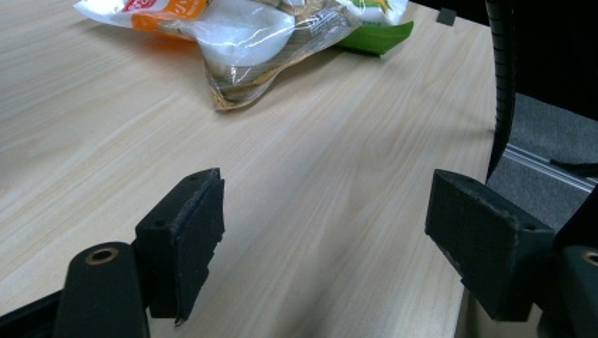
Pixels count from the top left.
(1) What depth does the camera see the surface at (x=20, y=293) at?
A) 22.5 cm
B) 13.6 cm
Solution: B) 13.6 cm
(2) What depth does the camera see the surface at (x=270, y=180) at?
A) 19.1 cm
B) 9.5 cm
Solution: A) 19.1 cm
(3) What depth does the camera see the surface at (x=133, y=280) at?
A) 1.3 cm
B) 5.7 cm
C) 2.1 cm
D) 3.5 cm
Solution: B) 5.7 cm
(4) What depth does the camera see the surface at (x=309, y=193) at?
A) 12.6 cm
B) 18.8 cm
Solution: B) 18.8 cm
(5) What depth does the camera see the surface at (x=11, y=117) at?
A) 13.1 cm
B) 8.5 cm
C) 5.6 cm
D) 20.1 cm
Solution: D) 20.1 cm
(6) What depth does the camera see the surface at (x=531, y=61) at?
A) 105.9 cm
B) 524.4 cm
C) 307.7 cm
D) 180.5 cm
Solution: A) 105.9 cm
